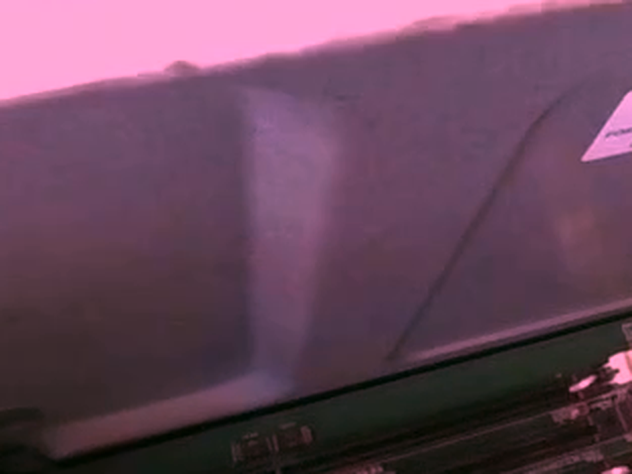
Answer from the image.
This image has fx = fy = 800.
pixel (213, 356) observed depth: 143 mm
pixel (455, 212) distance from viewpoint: 98 mm
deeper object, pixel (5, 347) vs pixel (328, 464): pixel (328, 464)
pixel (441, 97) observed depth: 71 mm
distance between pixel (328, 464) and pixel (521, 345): 53 mm
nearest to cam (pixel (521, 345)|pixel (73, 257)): pixel (73, 257)
